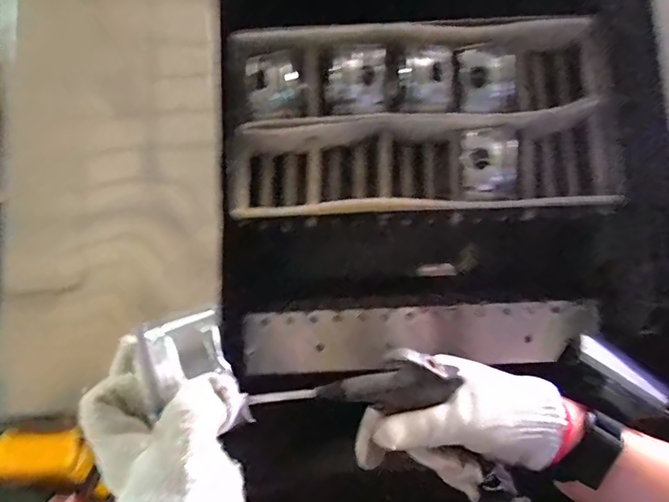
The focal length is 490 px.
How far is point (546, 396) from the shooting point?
341 millimetres

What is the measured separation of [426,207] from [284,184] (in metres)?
0.174

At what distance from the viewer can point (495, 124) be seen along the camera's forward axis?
55.5 cm

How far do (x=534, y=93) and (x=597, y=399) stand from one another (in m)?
0.373

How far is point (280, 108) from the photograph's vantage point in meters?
0.544

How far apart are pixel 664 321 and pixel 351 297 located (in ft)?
1.326

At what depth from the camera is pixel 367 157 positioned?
0.572m

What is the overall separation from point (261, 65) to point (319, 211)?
0.565ft

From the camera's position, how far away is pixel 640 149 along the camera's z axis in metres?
0.489

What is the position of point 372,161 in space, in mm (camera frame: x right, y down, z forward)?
(45, -106, 575)

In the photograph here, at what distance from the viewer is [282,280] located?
2.489 feet

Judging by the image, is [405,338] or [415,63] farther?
[405,338]

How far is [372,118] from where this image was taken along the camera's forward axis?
1.790 feet

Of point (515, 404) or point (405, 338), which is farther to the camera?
point (405, 338)

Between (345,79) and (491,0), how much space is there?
451 mm

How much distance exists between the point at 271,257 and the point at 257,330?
0.570ft

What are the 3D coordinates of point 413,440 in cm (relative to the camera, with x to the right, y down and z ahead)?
(5.1, 12.2, 31.8)

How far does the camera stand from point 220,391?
283mm

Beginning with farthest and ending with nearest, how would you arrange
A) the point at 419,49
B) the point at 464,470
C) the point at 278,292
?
the point at 278,292 > the point at 419,49 > the point at 464,470

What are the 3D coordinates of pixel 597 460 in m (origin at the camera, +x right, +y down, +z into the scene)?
(0.176, 0.141, 0.334)

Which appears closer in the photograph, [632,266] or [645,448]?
[645,448]

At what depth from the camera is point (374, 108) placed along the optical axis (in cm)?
54.2

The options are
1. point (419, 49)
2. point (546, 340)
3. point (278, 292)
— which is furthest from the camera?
point (278, 292)
